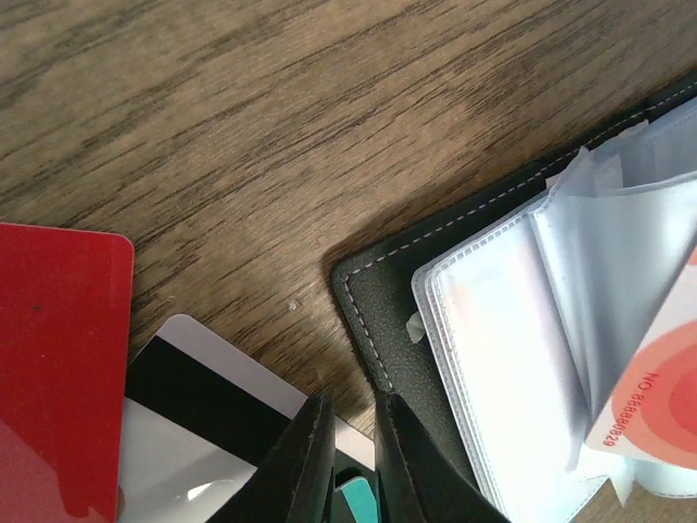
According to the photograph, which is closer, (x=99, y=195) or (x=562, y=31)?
(x=99, y=195)

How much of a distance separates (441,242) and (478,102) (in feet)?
0.113

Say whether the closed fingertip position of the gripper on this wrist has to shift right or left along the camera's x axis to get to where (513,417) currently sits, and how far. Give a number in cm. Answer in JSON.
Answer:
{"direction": "right", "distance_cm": 3.8}

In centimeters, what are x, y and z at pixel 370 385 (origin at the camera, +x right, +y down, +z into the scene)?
(0.4, 2.9, 10.2)

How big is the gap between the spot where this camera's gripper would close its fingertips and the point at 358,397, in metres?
0.007

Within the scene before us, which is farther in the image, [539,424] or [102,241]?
[539,424]

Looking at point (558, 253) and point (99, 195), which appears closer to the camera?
point (99, 195)

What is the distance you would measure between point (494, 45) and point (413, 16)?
22 millimetres

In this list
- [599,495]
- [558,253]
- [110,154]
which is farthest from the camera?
[599,495]

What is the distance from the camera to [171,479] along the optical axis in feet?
0.284

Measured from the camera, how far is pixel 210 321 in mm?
85

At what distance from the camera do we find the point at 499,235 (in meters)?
0.090

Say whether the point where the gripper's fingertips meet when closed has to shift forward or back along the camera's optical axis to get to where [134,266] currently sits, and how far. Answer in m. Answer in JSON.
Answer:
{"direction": "back", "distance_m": 0.018}

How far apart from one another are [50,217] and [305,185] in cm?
4.5

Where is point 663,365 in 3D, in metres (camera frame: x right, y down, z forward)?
(0.068, 0.022, 0.092)

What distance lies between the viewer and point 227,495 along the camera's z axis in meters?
0.092

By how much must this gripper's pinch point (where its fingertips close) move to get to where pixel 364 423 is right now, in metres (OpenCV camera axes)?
(0.002, 0.003, 0.008)

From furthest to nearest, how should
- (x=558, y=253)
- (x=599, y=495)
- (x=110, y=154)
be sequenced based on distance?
1. (x=599, y=495)
2. (x=558, y=253)
3. (x=110, y=154)

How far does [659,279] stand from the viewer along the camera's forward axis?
8.5cm

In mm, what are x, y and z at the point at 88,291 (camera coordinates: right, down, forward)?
(-46, 5, 74)

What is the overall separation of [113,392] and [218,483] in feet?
0.099

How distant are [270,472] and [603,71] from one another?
0.123 m

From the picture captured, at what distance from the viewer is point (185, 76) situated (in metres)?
0.075

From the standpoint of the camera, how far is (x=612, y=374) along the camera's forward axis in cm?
10.0

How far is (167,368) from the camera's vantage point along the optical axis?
82 millimetres

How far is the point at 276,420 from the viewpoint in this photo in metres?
0.093
